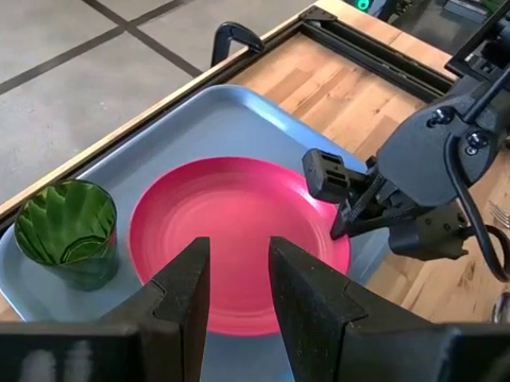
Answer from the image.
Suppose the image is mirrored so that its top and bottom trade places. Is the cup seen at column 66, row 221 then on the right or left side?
left
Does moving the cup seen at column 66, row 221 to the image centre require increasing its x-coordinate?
yes
